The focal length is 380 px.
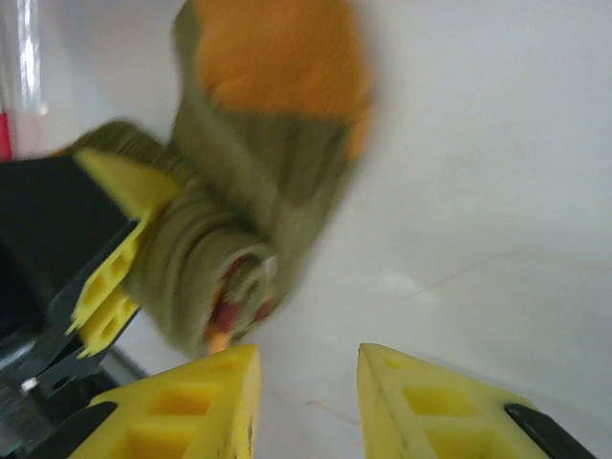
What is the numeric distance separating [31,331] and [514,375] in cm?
12.6

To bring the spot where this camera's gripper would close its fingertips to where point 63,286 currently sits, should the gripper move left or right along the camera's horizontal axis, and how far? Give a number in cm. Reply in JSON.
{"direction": "left", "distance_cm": 6.7}

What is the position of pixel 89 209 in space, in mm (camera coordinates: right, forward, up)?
(-68, 119, 6)

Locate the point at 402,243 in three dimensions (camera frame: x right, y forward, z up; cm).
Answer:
(2.8, 10.6, -0.4)

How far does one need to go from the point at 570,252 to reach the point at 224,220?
97mm

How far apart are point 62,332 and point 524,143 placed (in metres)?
0.128

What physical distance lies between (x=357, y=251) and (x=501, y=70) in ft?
0.202

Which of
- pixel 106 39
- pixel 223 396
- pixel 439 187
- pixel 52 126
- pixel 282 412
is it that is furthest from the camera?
pixel 52 126

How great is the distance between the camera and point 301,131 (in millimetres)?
112

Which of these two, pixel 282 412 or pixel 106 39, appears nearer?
pixel 282 412

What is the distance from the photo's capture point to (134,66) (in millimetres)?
185

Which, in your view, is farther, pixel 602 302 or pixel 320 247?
pixel 320 247

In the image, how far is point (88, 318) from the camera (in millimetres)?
123

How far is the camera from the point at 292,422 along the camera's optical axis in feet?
0.529

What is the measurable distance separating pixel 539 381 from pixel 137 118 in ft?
0.660

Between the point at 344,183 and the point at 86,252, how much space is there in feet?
0.260

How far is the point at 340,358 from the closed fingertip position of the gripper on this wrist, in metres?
0.042

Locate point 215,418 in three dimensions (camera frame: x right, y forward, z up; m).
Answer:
(-0.014, 0.060, -0.030)

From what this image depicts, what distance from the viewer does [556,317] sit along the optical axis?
0.276 feet

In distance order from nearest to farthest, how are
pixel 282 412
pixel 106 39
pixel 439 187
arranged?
pixel 439 187
pixel 282 412
pixel 106 39

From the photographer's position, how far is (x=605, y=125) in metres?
0.071

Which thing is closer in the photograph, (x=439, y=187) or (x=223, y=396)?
(x=223, y=396)

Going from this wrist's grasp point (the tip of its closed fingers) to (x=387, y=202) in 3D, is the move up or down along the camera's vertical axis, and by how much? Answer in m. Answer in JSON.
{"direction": "up", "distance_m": 0.041}

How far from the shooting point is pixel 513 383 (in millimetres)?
94

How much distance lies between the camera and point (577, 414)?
85 millimetres

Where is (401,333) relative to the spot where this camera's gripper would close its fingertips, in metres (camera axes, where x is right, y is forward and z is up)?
(0.028, 0.019, 0.002)

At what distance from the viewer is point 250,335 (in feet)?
0.551
